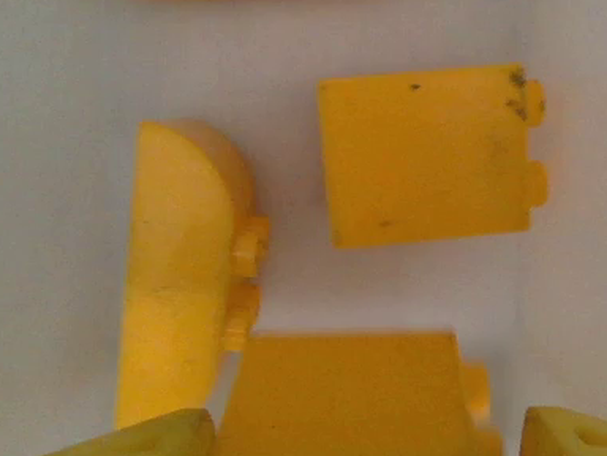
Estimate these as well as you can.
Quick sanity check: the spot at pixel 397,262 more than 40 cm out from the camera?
No
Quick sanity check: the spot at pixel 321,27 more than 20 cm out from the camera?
No
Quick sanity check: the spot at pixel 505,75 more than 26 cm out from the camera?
No
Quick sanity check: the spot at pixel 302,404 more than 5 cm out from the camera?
Yes
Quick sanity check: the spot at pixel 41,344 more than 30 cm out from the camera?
No
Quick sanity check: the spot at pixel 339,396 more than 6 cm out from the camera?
Yes
